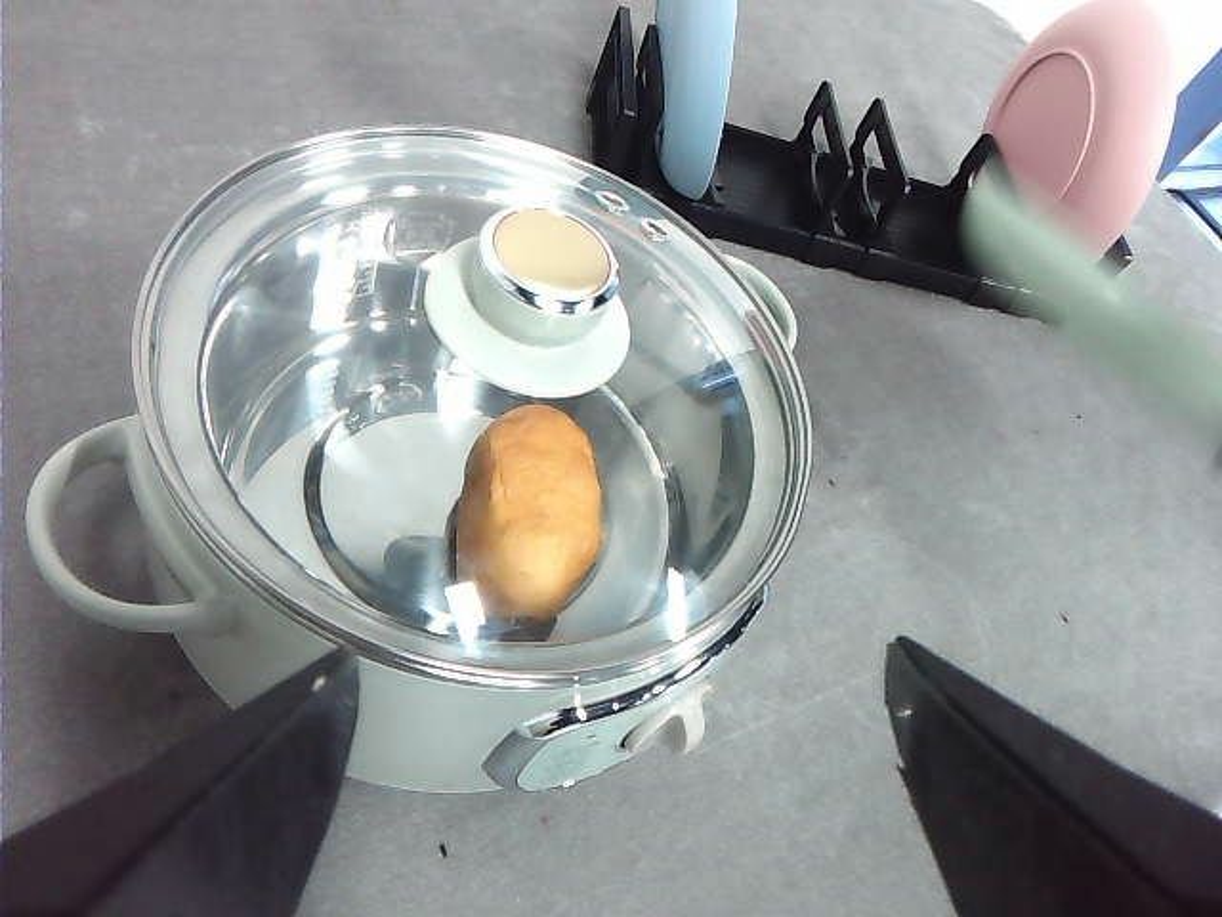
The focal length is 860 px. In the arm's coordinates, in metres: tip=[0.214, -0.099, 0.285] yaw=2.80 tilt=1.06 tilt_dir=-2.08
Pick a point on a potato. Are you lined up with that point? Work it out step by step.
Potato: pixel (529, 505)
Where the gripper would land if it went straight down: below the image
Offset right in the image ≈ 0.008 m
Offset up in the image ≈ 0.141 m
Image right, in the arm's axes = (cos(yaw), sin(yaw)) = (cos(2.80), sin(2.80)) = (-0.942, 0.335)
Image up, in the arm's axes = (-sin(yaw), cos(yaw)) = (-0.335, -0.942)
Move = offset right * image right + offset up * image up = 0.008 * (-0.942, 0.335) + 0.141 * (-0.335, -0.942) = (-0.055, -0.130) m
Target = tip + move = (0.214, -0.099) + (-0.055, -0.130) = (0.159, -0.229) m
Length of the move = sqrt((-0.055)^2 + (-0.130)^2) = 0.141 m
Lined up (within 0.02 m)? 0.141 >= 0.02, so no
